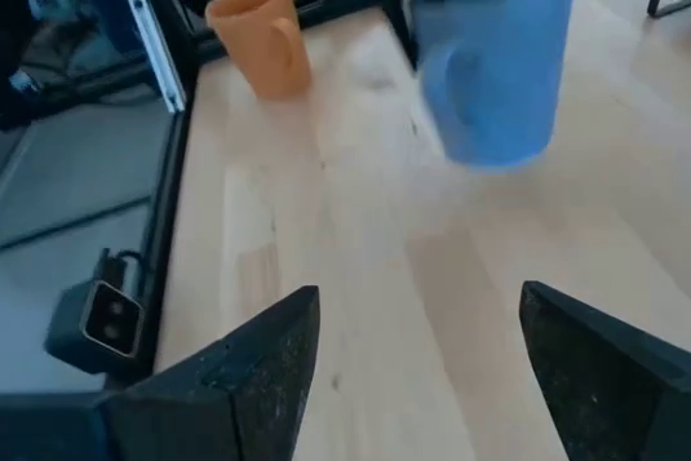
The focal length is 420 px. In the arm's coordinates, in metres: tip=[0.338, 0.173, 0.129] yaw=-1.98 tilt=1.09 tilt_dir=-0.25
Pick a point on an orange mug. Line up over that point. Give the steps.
Orange mug: pixel (255, 25)
Going straight down, the gripper lands at: (478, 442)
Offset right in the image ≈ -0.148 m
Offset up in the image ≈ 0.346 m
Image right, in the arm's axes = (cos(yaw), sin(yaw)) = (cos(-1.98), sin(-1.98)) = (-0.398, -0.917)
Image up, in the arm's axes = (-sin(yaw), cos(yaw)) = (0.917, -0.398)
Move = offset right * image right + offset up * image up = -0.148 * (-0.398, -0.917) + 0.346 * (0.917, -0.398) = (0.376, -0.002) m
Target = tip + move = (0.338, 0.173) + (0.376, -0.002) = (0.714, 0.171) m
Length of the move = sqrt(0.376^2 + (-0.002)^2) = 0.376 m
Lined up before moving (within 0.02 m)? 0.376 >= 0.02, so no
